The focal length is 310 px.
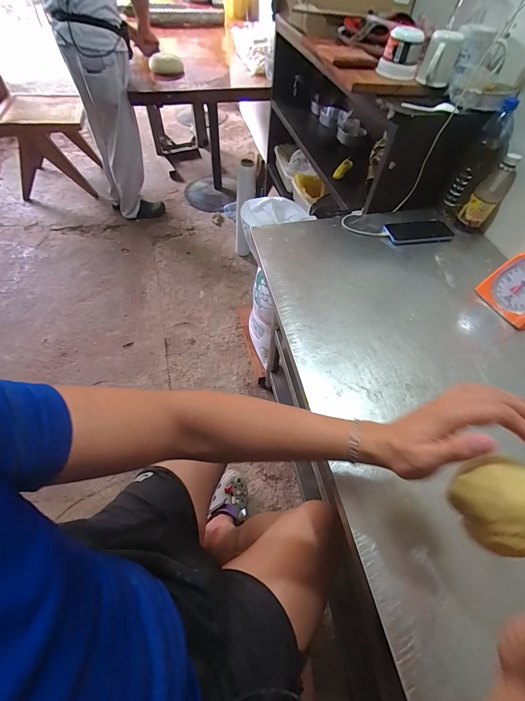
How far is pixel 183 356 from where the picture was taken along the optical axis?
149.4 centimetres

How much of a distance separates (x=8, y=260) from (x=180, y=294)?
929 millimetres

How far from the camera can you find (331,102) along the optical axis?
1318mm

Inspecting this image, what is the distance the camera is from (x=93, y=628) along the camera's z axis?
0.263 metres

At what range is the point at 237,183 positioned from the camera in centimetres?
214.1

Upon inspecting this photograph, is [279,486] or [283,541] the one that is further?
[279,486]

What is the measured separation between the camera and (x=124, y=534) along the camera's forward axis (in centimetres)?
53.6

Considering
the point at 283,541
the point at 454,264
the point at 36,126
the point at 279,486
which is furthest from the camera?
the point at 36,126

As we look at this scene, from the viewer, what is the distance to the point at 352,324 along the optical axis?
25.04 inches

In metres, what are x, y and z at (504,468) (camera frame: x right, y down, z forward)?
(0.244, 0.119, 0.317)

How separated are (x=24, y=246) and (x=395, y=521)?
2.165 m

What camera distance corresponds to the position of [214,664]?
1.440 feet

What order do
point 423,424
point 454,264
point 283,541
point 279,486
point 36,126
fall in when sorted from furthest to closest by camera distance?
point 36,126 > point 279,486 > point 454,264 > point 283,541 > point 423,424

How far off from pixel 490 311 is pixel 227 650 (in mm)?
782

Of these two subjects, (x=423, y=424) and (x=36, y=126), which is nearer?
(x=423, y=424)

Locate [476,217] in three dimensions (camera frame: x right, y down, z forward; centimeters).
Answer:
(52.9, -32.7, 77.5)

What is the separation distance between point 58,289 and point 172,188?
111.9 centimetres

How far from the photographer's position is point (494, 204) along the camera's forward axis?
0.754 metres

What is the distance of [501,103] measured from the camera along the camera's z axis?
673mm

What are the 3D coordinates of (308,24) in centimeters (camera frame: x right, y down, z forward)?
(13.6, -97.4, 94.0)

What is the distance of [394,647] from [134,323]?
4.900ft

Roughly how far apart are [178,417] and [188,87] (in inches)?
71.00
